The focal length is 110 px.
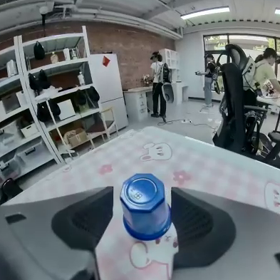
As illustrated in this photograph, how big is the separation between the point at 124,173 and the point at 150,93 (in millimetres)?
3073

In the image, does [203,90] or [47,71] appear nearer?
[47,71]

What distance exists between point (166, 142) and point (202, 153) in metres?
0.105

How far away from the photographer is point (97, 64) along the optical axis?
148.8 cm

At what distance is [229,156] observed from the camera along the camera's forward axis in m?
0.223

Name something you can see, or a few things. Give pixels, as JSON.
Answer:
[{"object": "upside-down blue cup", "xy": [144, 204]}]

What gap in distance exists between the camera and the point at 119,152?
0.304 meters

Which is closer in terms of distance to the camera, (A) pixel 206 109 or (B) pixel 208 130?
(B) pixel 208 130

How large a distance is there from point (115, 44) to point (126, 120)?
6.283 ft

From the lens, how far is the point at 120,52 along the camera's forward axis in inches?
86.35

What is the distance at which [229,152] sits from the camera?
235 millimetres

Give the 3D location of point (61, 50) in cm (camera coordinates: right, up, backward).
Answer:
(-146.9, 166.1, -137.1)

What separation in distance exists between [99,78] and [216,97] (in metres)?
3.927

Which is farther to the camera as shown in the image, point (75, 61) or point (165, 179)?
point (75, 61)

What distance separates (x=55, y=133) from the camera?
181.9 centimetres

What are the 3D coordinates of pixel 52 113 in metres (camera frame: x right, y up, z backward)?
(-1.206, 0.365, -1.231)

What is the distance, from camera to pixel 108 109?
1.372m

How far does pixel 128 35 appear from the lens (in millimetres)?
2124
